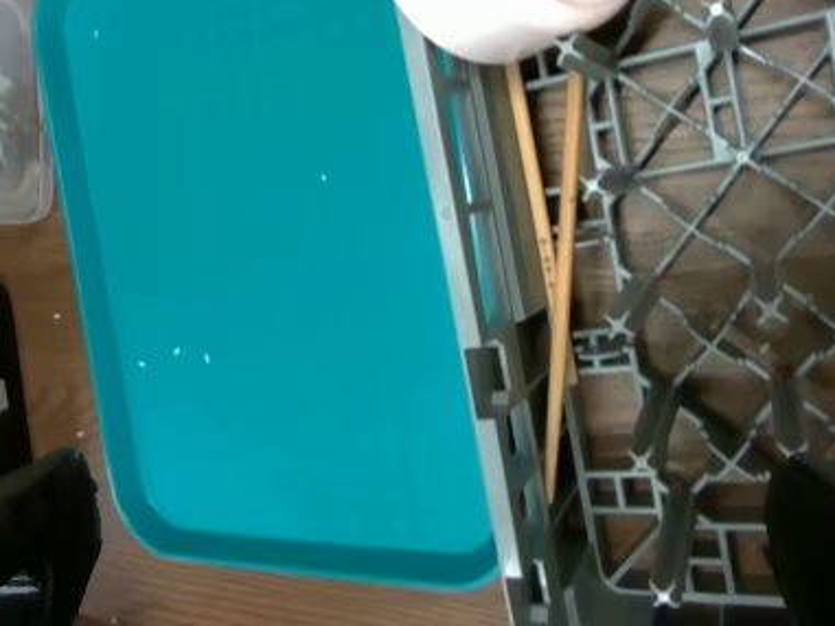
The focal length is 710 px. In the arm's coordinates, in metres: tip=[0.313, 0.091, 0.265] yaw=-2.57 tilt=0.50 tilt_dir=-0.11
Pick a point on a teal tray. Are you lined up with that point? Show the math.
Teal tray: pixel (270, 331)
Going straight down, the gripper lands at: (653, 240)
Gap right in the image ≈ -0.226 m
Gap up in the image ≈ -0.071 m
Image right, in the arm's axes = (cos(yaw), sin(yaw)) = (cos(-2.57), sin(-2.57)) = (-0.841, -0.541)
Image up, in the arm's axes = (-sin(yaw), cos(yaw)) = (0.541, -0.841)
Move = gap right × image right + gap up × image up = -0.226 × (-0.841, -0.541) + (-0.071) × (0.541, -0.841) = (0.152, 0.182) m
New position = tip + move = (0.313, 0.091) + (0.152, 0.182) = (0.465, 0.273) m
Distance to move = √(0.152² + 0.182²) = 0.237 m
Lined up (within 0.02 m)? 0.237 ≥ 0.02, so no
